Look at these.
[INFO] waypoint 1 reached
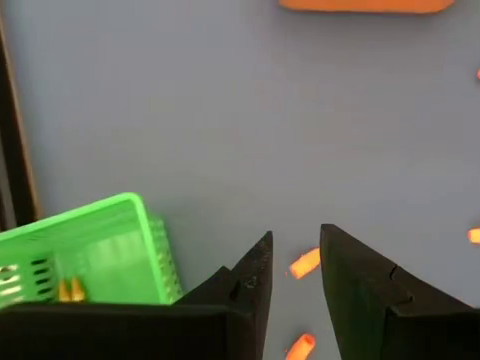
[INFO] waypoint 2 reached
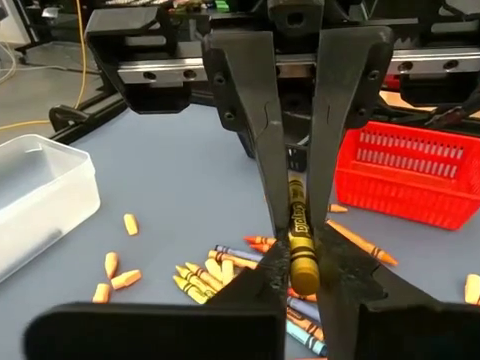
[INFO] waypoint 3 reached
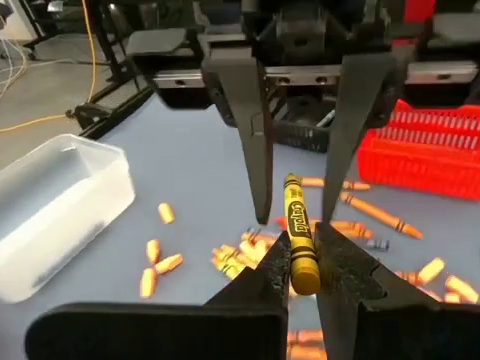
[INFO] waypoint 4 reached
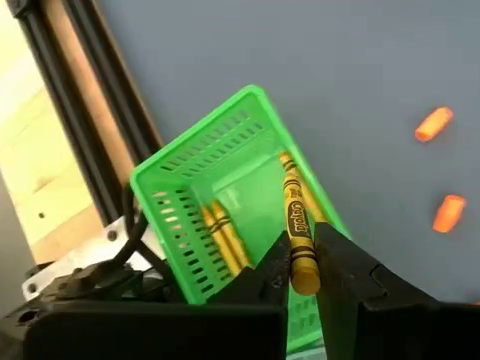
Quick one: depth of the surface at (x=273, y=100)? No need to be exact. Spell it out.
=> Twenty-six centimetres.
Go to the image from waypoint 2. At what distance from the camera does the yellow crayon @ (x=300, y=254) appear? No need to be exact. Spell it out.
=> Nine centimetres.
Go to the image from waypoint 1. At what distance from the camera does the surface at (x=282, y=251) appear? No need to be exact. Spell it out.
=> Twenty-three centimetres.
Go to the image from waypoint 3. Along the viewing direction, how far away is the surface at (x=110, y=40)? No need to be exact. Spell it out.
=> Three hundred one centimetres.
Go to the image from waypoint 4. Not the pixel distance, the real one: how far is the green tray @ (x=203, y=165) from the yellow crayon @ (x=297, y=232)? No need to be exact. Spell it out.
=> Seventeen centimetres.
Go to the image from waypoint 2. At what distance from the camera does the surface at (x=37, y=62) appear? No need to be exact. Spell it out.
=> Three hundred seventy-seven centimetres.
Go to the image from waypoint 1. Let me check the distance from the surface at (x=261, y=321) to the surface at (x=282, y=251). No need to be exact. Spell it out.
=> Sixteen centimetres.
